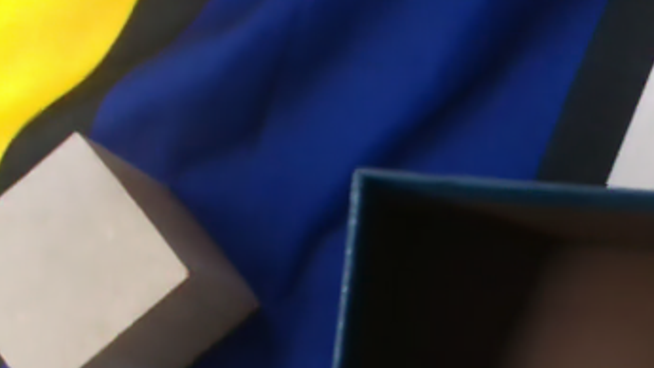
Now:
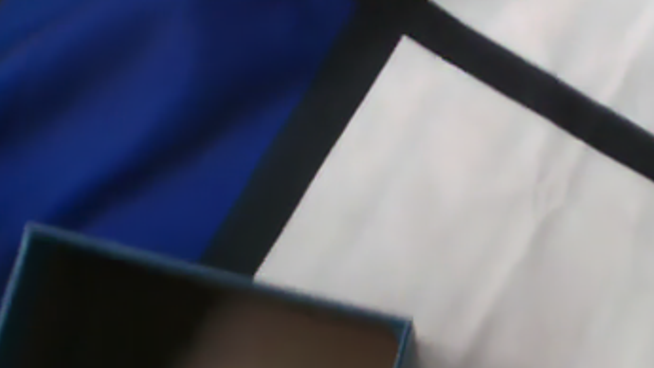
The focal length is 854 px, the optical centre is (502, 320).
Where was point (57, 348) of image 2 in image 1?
[387, 337]
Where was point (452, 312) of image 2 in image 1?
out of view
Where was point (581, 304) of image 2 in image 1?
out of view
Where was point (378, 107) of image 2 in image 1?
out of view
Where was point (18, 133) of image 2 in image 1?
[293, 89]
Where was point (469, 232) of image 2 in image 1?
out of view
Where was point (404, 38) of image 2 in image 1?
out of view
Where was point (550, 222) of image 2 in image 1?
out of view
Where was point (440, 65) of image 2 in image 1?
out of view
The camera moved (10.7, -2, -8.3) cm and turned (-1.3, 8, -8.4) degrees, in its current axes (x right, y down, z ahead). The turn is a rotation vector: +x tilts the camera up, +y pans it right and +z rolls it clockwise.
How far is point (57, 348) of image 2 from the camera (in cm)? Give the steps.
Same point in image 1: (387, 337)
Lens distortion: small
Without the rotation = (387, 337) rotated by (1.3, -8, 8.4) degrees = (263, 291)
Disparity in x = 263 - 57 = 206 px
Pixels from centre = 263 - 502 = -239 px
Depth = (focal length × move right - pixels from centre × move ahead) / disparity = (854 × 10.7 - (-239) × (-8.3)) / 206 = (9137.8 - 1983.7) / 206 = 7154.1 / 206 = 34.7 cm
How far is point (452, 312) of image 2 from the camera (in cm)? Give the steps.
Same point in image 1: out of view, so can't triangulate
Depth ≈ 39.2 cm
